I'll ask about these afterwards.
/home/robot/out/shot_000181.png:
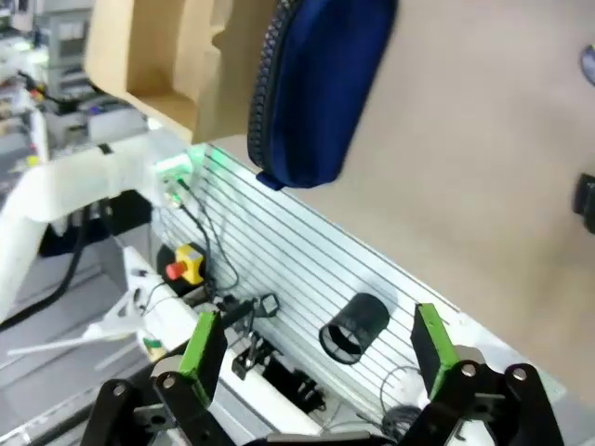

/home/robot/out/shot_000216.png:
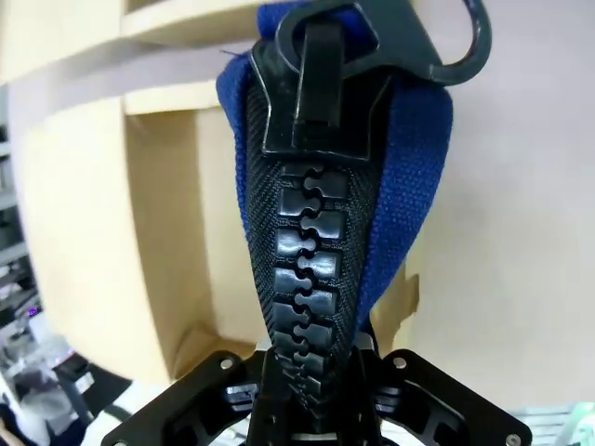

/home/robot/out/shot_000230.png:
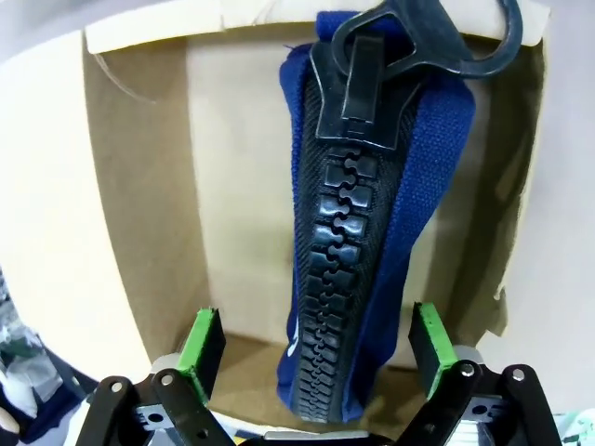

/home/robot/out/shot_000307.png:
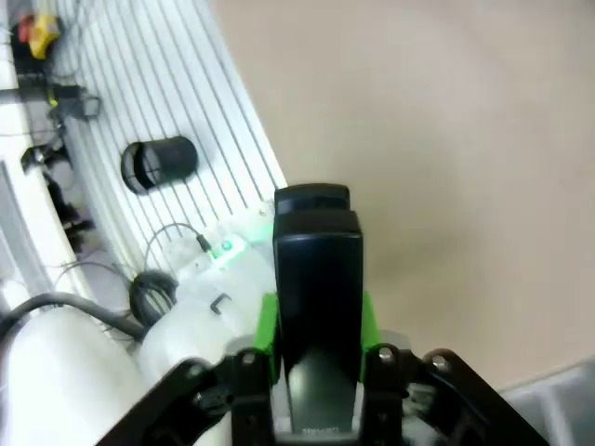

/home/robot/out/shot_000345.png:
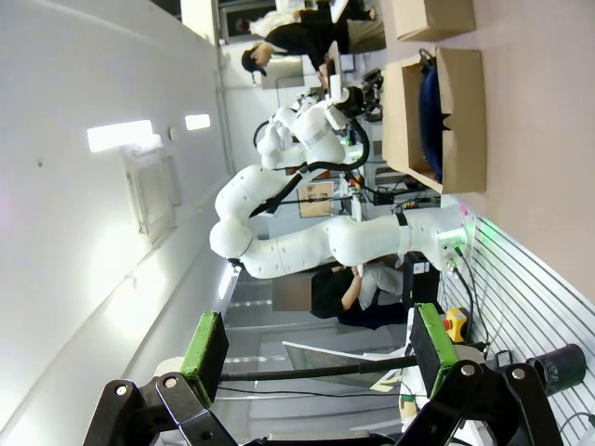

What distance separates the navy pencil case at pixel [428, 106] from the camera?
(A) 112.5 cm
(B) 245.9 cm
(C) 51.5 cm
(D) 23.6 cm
(C) 51.5 cm
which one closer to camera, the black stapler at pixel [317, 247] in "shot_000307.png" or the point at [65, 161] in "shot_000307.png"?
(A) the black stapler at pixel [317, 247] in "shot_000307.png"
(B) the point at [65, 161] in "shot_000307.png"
(A) the black stapler at pixel [317, 247] in "shot_000307.png"
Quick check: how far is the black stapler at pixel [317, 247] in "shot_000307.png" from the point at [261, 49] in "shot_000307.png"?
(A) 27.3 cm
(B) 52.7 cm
(A) 27.3 cm
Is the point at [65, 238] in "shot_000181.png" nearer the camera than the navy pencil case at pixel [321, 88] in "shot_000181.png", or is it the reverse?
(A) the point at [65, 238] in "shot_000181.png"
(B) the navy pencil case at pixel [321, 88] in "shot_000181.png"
(B) the navy pencil case at pixel [321, 88] in "shot_000181.png"
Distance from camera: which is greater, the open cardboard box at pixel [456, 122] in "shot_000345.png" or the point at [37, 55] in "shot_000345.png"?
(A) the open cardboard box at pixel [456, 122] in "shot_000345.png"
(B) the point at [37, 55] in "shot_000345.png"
(B) the point at [37, 55] in "shot_000345.png"
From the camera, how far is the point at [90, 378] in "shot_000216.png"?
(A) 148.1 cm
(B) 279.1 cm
(A) 148.1 cm
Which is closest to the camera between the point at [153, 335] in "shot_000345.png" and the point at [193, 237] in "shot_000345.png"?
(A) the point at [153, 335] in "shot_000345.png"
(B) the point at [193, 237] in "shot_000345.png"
(A) the point at [153, 335] in "shot_000345.png"
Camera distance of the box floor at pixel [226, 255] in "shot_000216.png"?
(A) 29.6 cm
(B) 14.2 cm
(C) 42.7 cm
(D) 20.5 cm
(A) 29.6 cm
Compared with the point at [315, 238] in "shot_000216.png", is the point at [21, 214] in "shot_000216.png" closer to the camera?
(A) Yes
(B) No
(B) No
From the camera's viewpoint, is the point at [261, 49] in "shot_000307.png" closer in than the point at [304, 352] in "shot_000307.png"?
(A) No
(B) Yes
(A) No
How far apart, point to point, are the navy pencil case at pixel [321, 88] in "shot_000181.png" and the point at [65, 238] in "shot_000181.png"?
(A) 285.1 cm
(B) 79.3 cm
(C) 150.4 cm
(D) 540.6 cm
(A) 285.1 cm
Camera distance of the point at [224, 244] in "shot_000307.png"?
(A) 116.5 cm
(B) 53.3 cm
(B) 53.3 cm
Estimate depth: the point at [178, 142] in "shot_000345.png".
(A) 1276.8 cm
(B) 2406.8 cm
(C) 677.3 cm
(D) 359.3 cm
(D) 359.3 cm
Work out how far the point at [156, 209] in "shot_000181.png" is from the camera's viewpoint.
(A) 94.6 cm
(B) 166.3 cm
(A) 94.6 cm
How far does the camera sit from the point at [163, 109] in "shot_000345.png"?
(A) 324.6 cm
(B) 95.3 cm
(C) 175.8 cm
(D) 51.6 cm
(A) 324.6 cm
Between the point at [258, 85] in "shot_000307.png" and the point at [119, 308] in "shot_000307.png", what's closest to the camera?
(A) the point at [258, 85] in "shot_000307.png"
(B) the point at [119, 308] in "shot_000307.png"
(A) the point at [258, 85] in "shot_000307.png"
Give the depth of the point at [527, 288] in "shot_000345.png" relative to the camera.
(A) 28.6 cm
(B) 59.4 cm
(B) 59.4 cm
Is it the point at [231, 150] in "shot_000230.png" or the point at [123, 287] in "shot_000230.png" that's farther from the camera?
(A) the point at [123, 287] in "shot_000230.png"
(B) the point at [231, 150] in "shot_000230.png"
(B) the point at [231, 150] in "shot_000230.png"
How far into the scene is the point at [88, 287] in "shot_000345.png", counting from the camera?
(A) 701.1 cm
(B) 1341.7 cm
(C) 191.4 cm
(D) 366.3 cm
(C) 191.4 cm
